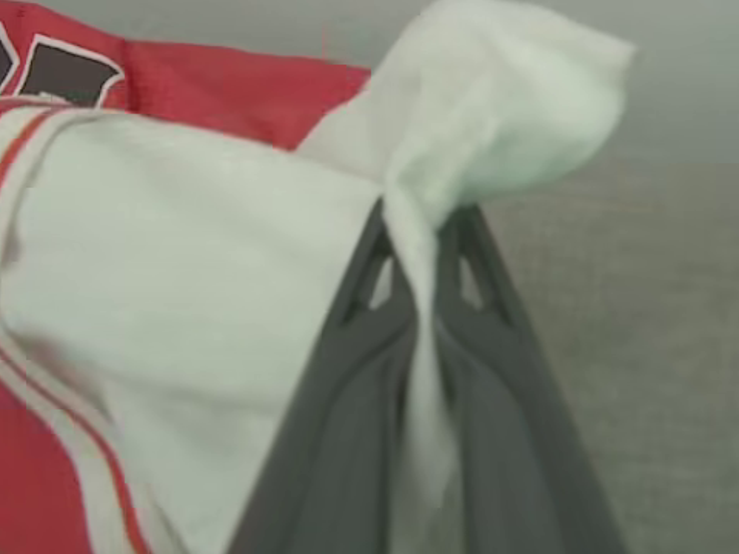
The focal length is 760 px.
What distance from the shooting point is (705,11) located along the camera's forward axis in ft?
1.04

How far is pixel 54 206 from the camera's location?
14.9 centimetres

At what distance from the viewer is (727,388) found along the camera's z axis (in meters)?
0.19

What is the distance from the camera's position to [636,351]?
0.20 meters

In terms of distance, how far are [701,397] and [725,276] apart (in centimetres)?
4.2

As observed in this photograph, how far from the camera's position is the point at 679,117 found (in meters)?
0.37

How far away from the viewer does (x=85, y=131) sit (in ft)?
0.49

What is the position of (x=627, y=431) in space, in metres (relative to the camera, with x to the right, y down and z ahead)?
(0.063, 0.037, 0.185)

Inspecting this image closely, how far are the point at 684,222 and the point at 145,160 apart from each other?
161 mm

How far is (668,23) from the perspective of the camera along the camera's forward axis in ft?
1.07

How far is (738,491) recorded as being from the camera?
0.17 m

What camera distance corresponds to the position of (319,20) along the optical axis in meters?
0.37

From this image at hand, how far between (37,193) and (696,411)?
159 millimetres

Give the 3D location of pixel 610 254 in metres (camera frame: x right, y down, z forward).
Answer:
(0.071, -0.007, 0.219)

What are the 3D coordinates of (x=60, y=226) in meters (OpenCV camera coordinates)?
(-0.060, -0.010, 0.149)
